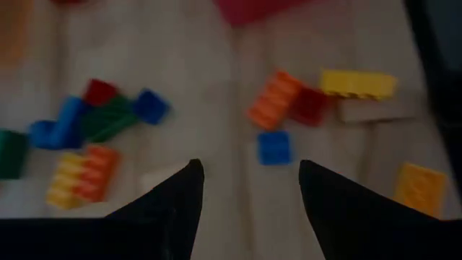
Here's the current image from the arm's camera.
Seen from the camera, does reaching the small blue block seen at (x=151, y=107) from its right put the hand between the small square blue plastic brick seen at (x=275, y=152) and the small blue block seen at (x=151, y=107)?
A) no B) yes
B
Taking error as where the robot ended minus where it should be, in image x increasing rightward: if it should be at the small square blue plastic brick seen at (x=275, y=152) but ended at the small blue block seen at (x=151, y=107), is the error positive or negative?
A) positive B) negative
B
